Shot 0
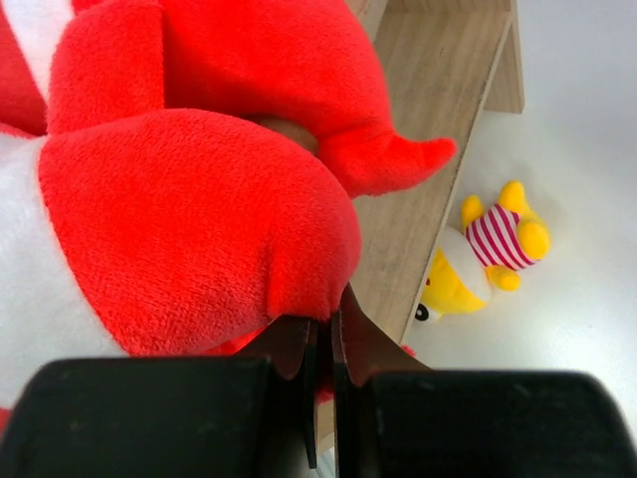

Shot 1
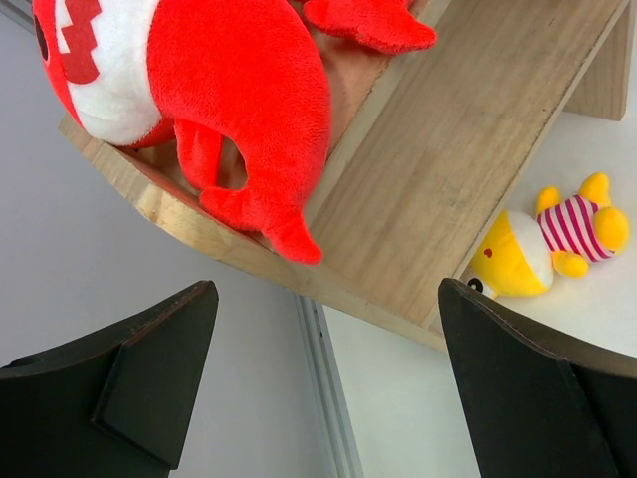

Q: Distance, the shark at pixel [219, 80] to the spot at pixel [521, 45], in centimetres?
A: Roughly 36.4 centimetres.
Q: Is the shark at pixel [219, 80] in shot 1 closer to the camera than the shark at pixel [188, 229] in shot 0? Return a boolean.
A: False
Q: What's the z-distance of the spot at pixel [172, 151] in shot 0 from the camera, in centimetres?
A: Roughly 10.1 centimetres.
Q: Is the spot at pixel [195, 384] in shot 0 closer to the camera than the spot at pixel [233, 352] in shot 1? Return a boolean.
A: True
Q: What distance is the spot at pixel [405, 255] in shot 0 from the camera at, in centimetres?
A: Roughly 35.5 centimetres.
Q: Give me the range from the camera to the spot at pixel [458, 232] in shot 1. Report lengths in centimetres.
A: Roughly 36.5 centimetres.
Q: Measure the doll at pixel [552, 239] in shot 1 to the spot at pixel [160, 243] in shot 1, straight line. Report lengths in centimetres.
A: Roughly 50.4 centimetres.
